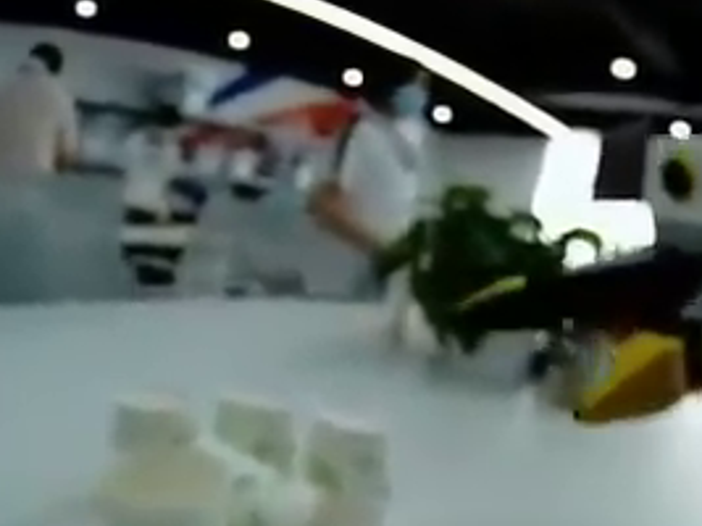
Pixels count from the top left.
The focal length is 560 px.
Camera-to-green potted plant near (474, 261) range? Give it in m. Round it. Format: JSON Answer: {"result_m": 0.8}
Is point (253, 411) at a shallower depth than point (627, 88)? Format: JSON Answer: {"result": true}
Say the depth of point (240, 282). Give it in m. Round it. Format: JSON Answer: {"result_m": 2.5}
